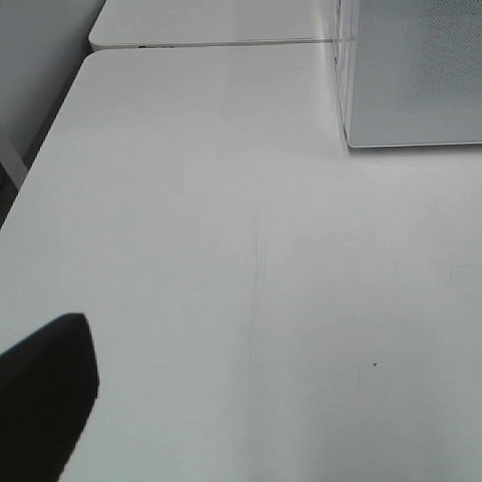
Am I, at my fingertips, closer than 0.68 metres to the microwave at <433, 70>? yep
